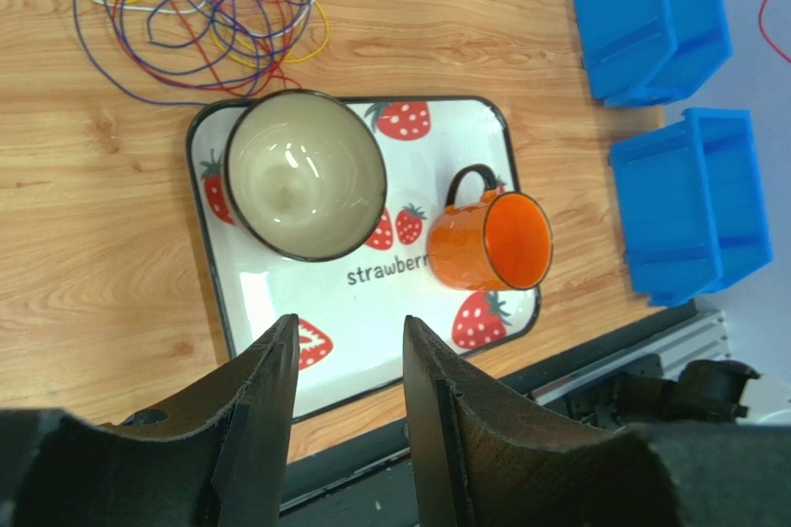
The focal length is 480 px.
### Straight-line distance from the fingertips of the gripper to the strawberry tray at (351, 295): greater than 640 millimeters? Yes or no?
no

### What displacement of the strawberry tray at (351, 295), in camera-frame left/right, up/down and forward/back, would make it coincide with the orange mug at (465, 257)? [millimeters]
right by 103 millimeters, then up by 35 millimeters, then back by 5 millimeters

